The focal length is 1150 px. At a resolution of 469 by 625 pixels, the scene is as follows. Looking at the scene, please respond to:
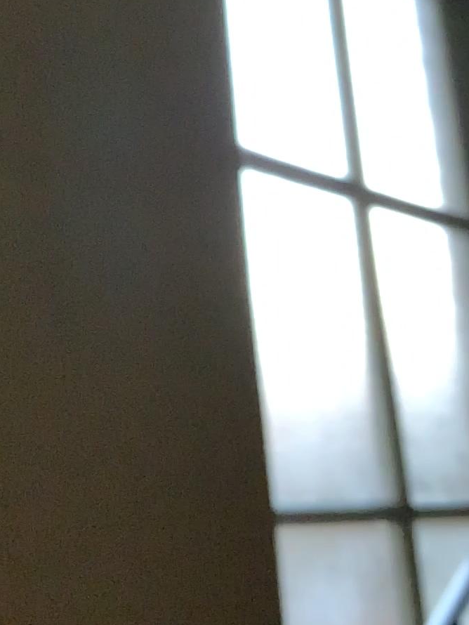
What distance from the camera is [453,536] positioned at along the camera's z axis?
10.9 feet

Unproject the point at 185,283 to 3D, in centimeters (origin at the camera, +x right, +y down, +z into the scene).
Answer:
(-10, -6, 226)

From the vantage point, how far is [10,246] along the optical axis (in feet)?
6.36

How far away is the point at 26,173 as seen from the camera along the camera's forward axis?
1.99 m

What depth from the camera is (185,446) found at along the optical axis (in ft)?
7.14

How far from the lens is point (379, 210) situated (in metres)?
3.52

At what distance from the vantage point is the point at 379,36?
3.66 m

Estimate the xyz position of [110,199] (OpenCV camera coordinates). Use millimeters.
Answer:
(-232, -211, 2144)

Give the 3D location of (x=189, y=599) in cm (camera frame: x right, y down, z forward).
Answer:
(-8, 50, 211)

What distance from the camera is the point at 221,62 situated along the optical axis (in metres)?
2.49

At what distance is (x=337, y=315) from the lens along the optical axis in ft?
10.3

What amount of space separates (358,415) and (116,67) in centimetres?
130

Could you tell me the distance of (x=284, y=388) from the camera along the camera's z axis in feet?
9.70
